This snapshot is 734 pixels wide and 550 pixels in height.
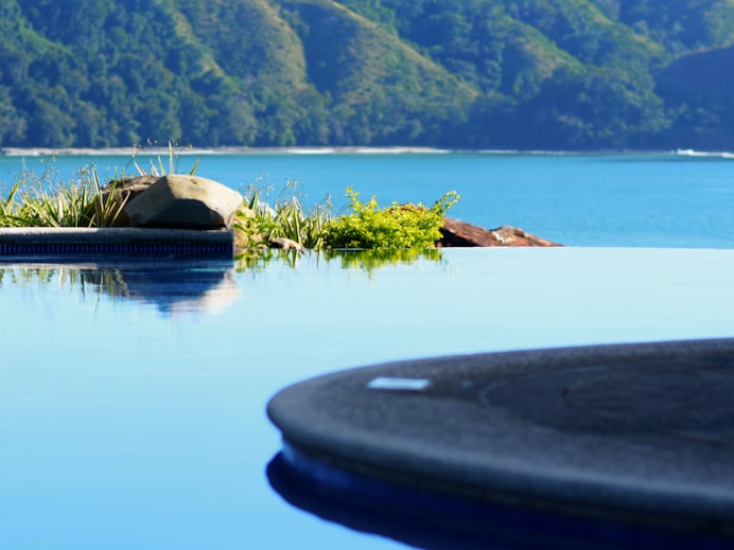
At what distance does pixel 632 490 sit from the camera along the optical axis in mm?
4015

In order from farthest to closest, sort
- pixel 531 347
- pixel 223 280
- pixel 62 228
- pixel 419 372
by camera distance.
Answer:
1. pixel 62 228
2. pixel 223 280
3. pixel 531 347
4. pixel 419 372

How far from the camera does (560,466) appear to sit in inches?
167

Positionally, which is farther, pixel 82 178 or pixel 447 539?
pixel 82 178

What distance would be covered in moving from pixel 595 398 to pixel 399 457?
1235mm

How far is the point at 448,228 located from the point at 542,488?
40.8 ft

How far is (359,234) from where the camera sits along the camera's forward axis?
15.3 meters

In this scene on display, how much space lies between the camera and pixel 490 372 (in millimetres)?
6028

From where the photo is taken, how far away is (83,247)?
13.9 metres

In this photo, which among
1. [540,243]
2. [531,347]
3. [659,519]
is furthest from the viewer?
[540,243]

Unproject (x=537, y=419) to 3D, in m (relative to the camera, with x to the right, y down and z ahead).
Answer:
(0.57, 0.48, 5.06)

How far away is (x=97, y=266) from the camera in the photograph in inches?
508

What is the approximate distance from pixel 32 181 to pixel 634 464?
1251 centimetres

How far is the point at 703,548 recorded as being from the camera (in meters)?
3.97

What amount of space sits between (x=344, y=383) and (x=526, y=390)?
677 mm

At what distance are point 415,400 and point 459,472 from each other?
102 centimetres

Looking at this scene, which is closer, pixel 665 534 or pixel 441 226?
pixel 665 534

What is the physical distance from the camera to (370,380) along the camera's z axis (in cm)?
571

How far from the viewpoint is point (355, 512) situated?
4.52m

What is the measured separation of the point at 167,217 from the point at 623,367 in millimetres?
8337

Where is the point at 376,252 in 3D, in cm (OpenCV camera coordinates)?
(9, -22, 1469)

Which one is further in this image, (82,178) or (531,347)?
(82,178)

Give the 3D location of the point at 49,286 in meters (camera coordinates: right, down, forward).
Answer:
(-2.32, 0.08, 11.04)
